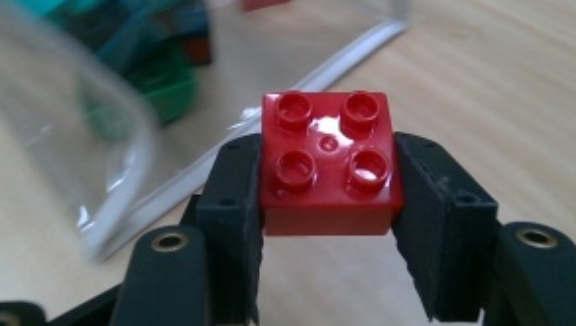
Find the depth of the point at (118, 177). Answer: around 7.3 inches
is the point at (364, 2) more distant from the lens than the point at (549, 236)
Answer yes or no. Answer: yes
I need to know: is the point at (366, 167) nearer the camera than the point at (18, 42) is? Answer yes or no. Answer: yes
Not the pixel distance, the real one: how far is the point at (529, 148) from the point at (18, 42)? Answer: around 10.7 inches
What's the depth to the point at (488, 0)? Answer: around 10.4 inches
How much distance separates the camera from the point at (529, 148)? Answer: around 7.8 inches
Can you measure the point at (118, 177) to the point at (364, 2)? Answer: around 6.9 inches
